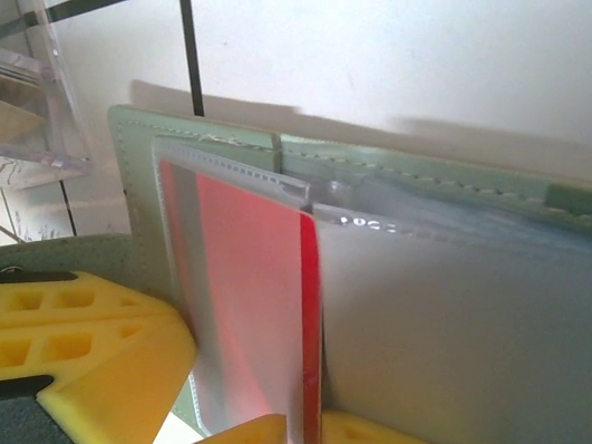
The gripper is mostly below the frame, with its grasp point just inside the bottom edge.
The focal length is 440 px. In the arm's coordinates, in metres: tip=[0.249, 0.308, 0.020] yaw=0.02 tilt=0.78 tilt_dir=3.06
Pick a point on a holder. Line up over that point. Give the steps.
Holder: pixel (6, 89)
Spot straight below the gripper: (311, 430)
Gap right in the image ≈ -0.119 m
Gap up in the image ≈ 0.070 m
Image right, in the arm's axes = (cos(yaw), sin(yaw)) = (cos(0.02), sin(0.02)) = (1.000, 0.020)
Image up, in the arm's axes = (-sin(yaw), cos(yaw)) = (-0.020, 1.000)
Move = gap right × image right + gap up × image up = -0.119 × (1.000, 0.020) + 0.070 × (-0.020, 1.000) = (-0.120, 0.068) m
Goal = tip + move = (0.249, 0.308) + (-0.120, 0.068) = (0.129, 0.376) m
Length of the move = √((-0.120)² + 0.068²) = 0.138 m
Lined up to begin with (within 0.02 m)? 0.138 ≥ 0.02, so no
